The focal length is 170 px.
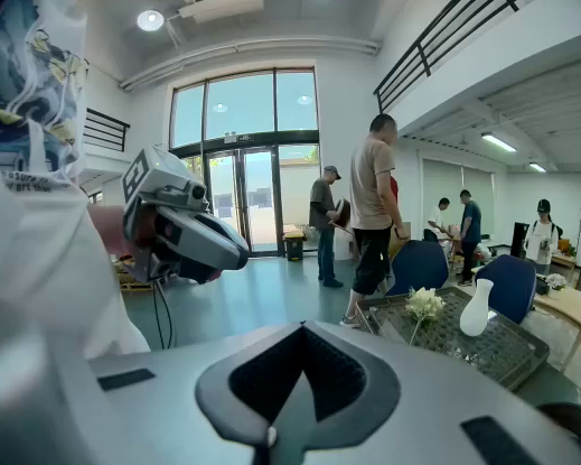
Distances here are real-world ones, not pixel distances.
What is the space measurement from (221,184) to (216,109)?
178.4 cm

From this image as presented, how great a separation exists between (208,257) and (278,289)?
2.52 meters

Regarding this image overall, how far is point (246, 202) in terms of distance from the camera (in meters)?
3.75

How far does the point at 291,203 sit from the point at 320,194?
146.5cm

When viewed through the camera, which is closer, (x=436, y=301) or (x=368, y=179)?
(x=436, y=301)

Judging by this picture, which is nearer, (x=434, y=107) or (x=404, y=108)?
(x=434, y=107)

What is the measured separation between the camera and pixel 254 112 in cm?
334.7

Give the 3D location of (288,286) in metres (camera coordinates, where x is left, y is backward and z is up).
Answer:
(0.043, -2.587, -0.846)

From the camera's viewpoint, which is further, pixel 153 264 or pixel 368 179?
pixel 368 179

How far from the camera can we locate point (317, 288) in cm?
244.6

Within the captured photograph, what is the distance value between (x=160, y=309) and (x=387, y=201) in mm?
3082

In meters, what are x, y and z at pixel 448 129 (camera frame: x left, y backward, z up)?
(-3.036, -2.248, 2.111)

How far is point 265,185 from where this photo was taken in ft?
12.15

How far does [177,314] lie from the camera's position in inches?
78.15

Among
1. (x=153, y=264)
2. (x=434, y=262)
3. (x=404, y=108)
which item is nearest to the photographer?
(x=153, y=264)

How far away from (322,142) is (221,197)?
2.50 meters

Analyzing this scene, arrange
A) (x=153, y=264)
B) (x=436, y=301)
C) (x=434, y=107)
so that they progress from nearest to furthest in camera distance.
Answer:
(x=153, y=264), (x=436, y=301), (x=434, y=107)

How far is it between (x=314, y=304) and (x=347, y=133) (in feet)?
10.89

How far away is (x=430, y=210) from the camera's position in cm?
340.0

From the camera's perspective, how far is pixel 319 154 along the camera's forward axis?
338.1cm

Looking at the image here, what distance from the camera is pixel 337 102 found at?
3.08 m

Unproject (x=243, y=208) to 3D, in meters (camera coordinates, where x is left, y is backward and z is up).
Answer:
(1.052, -3.742, 0.528)

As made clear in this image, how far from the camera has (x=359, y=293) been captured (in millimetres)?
1336
